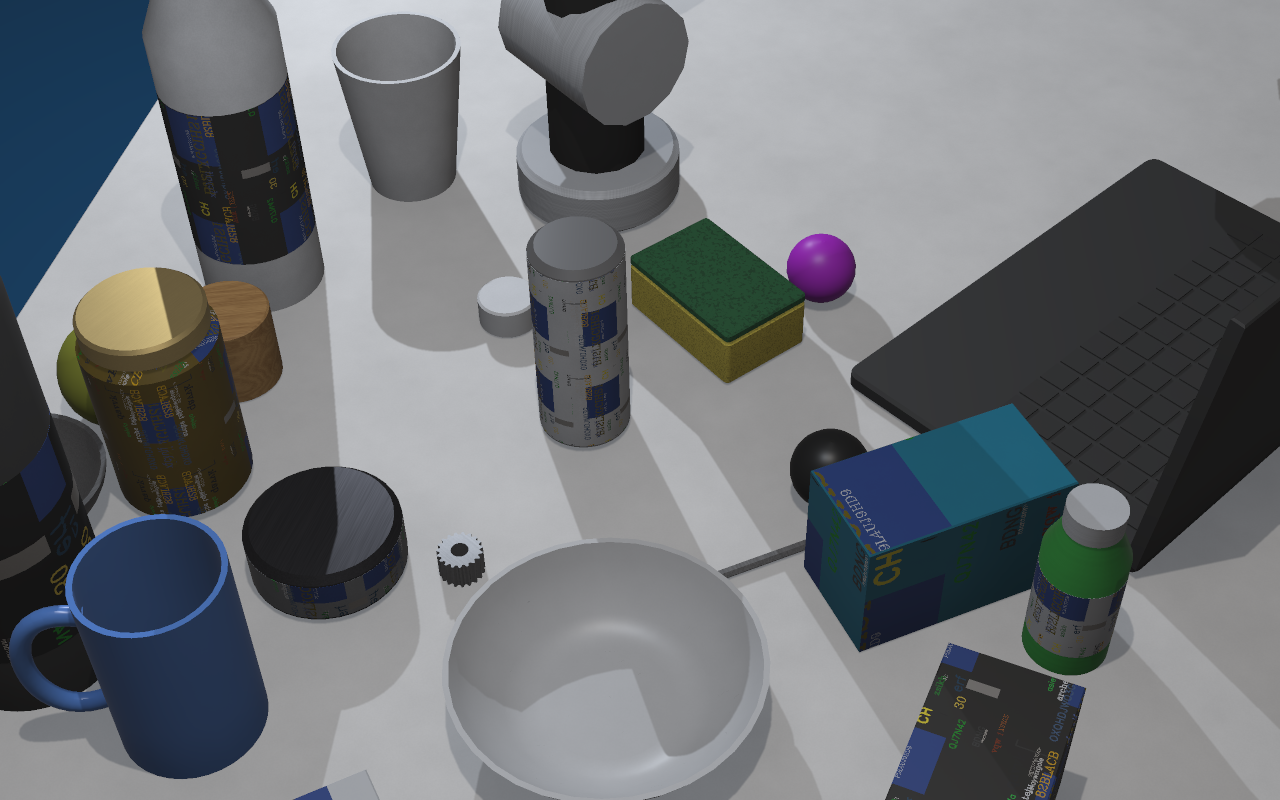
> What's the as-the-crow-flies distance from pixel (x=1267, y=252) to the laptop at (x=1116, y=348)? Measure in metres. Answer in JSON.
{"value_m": 0.140}
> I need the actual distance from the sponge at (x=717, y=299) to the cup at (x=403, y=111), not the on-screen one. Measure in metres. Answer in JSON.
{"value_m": 0.244}
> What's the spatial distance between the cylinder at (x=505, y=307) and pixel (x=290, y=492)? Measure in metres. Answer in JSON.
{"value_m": 0.196}
